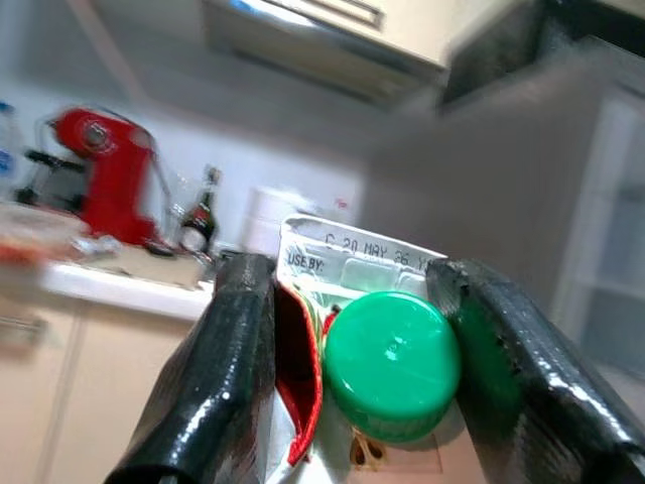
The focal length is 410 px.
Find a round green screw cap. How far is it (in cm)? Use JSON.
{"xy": [393, 365], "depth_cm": 7.5}
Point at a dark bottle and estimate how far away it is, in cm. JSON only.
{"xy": [200, 227], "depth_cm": 105.8}
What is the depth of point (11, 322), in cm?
59.5
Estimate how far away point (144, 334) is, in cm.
64.1
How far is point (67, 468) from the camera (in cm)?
64.1
